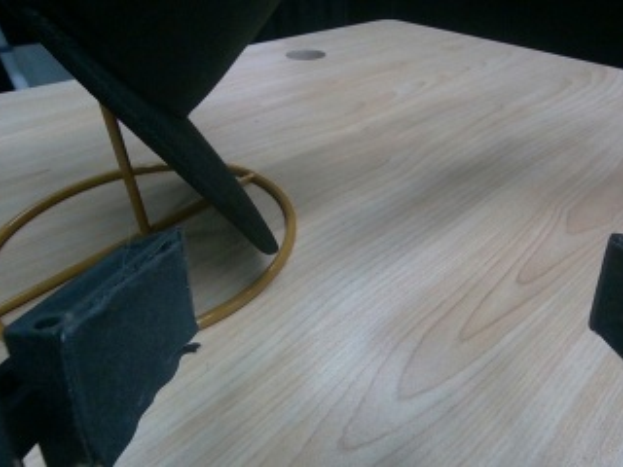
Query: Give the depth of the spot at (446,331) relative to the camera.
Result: 17.6 cm.
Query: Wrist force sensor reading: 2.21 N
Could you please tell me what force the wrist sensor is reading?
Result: 2.21 N
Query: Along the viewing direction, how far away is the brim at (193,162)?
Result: 14.5 cm.
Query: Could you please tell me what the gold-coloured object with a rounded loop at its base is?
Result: A wire stand
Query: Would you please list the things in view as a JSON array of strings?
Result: ["dark hat-like object", "gold-coloured wire stand", "light wood-grain table", "round grey disc on the tabletop", "dark gripper fingers"]
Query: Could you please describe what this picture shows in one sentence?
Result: A dark hat-like object with a flat brim rests on a gold-coloured wire stand on a light wood-grain table, with dark gripper fingers visible at the left and right edges.
